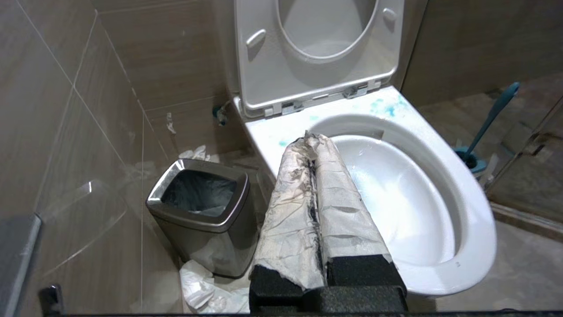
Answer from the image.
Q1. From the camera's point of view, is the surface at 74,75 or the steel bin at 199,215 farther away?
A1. The farther one is the steel bin at 199,215.

